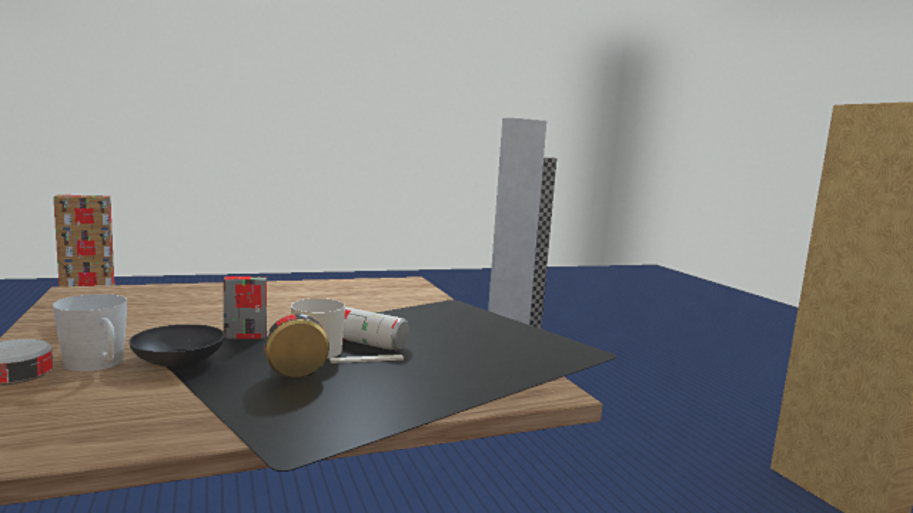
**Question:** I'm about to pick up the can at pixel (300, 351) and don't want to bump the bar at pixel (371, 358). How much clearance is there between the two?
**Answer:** 3 cm

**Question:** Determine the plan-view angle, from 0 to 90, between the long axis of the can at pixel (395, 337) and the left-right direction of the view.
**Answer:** 24 degrees

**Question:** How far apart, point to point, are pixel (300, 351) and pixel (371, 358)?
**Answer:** 13 cm

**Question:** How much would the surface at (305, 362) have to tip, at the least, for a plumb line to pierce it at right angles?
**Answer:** 90 degrees

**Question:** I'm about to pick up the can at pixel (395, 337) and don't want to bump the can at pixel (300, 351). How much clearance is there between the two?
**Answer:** 10 cm

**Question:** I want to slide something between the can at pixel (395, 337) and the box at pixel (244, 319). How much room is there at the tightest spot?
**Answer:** 10 cm

